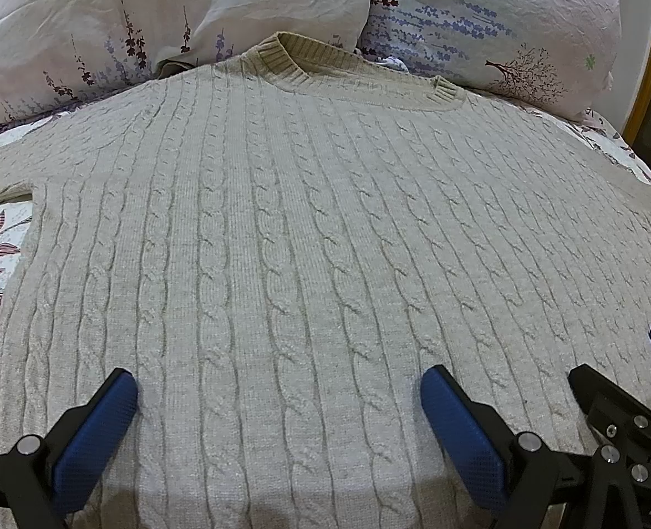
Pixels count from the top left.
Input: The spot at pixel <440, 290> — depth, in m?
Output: about 0.140 m
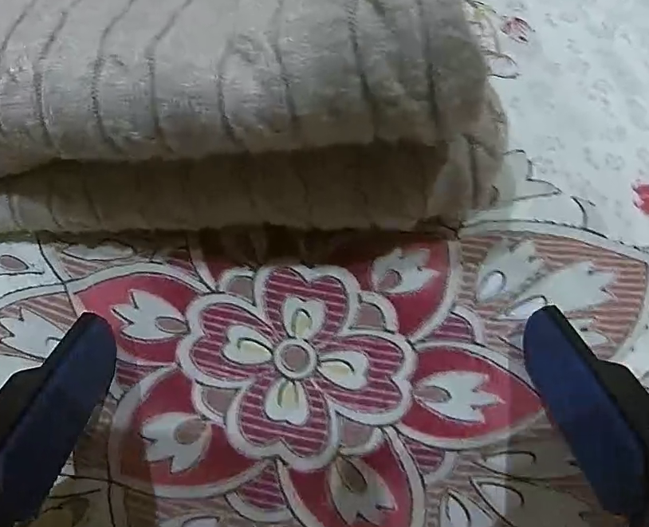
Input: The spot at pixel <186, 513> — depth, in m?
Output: about 0.088 m
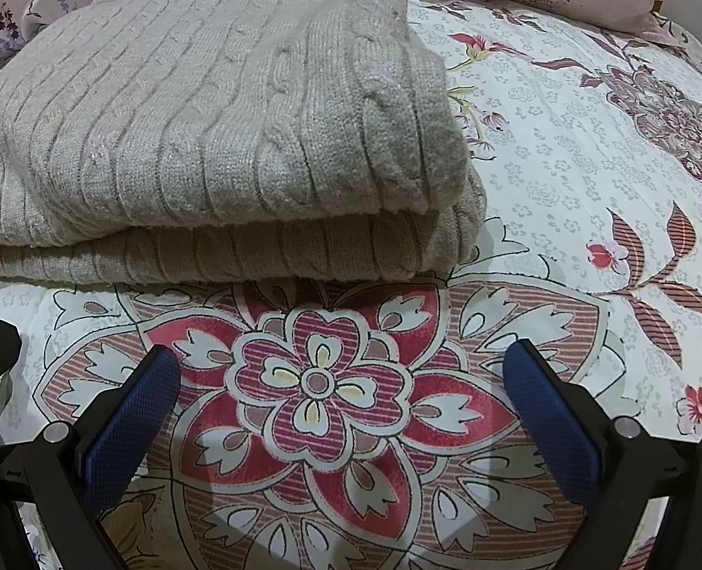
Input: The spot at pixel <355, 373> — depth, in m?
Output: about 0.105 m
